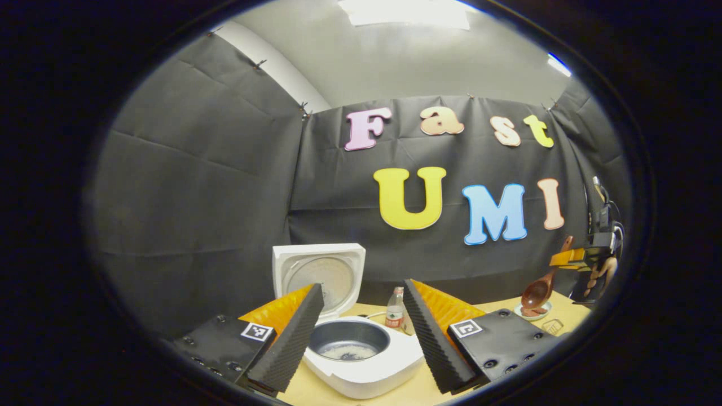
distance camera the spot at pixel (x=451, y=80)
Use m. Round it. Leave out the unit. 1.59
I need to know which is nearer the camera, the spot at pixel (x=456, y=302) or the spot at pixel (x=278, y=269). spot at pixel (x=456, y=302)
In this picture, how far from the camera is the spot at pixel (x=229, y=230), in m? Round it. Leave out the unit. 0.63
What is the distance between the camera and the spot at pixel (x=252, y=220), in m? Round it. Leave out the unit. 0.77
